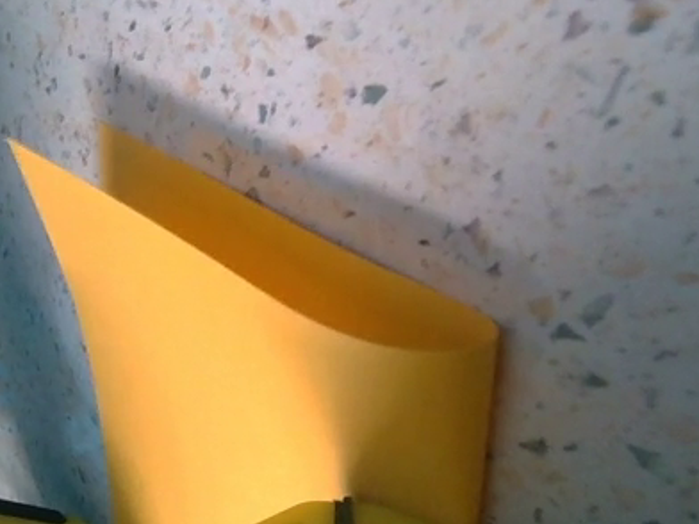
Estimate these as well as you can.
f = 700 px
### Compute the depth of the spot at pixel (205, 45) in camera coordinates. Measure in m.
0.101 m.

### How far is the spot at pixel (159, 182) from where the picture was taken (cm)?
11.7 cm.

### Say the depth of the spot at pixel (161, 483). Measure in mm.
145 mm.

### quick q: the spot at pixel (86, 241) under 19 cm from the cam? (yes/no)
Yes.

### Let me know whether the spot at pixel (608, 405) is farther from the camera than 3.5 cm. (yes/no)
Yes.

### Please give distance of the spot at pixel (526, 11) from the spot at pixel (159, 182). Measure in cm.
7.3 cm.

